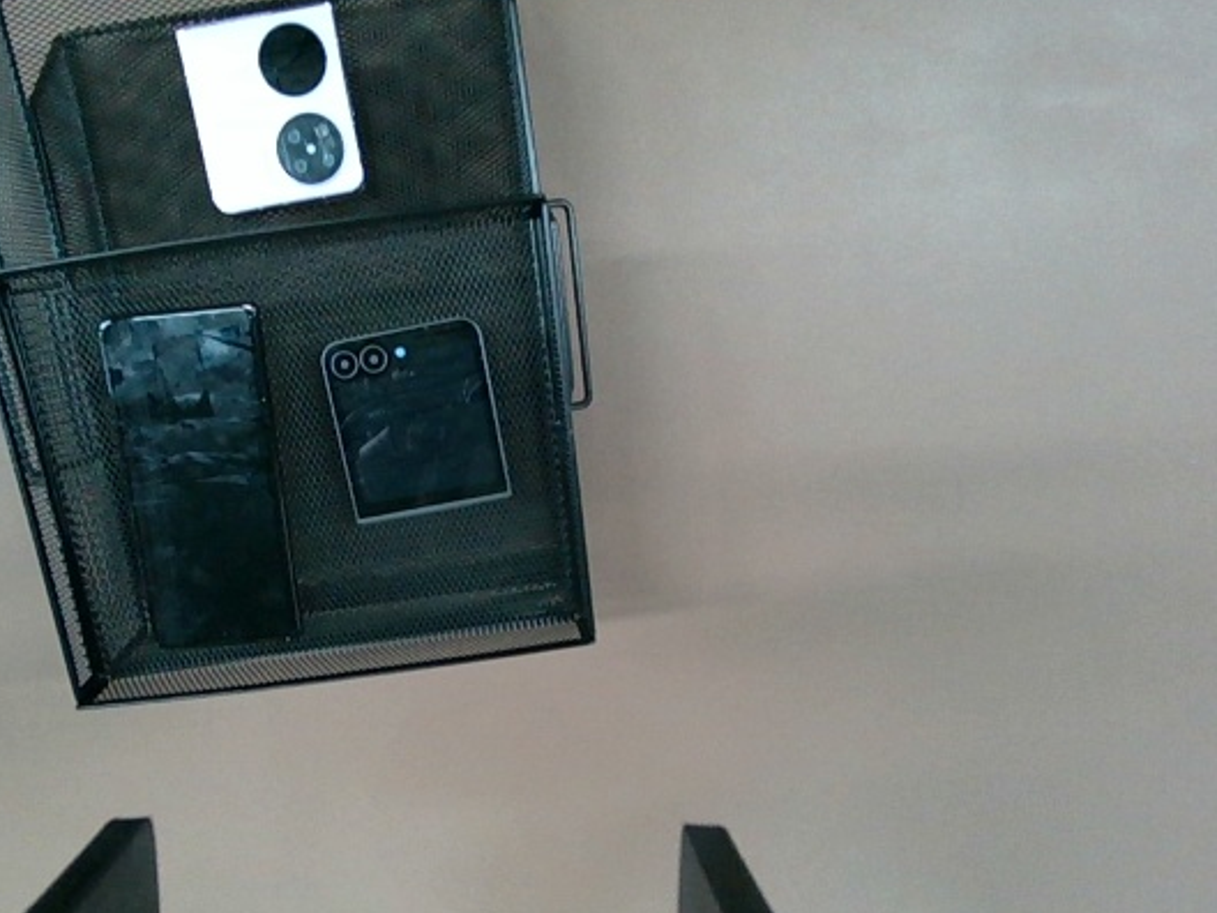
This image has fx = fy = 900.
Shifting the long black phone seen at (197, 473) which way, left or right in the camera view, would widen the horizontal gap between it and the small square folded phone seen at (413, 420)? Left.
If the arm swaps the places of the small square folded phone seen at (413, 420) and the long black phone seen at (197, 473), which way does the small square folded phone seen at (413, 420) travel in the image, right or left? Left.
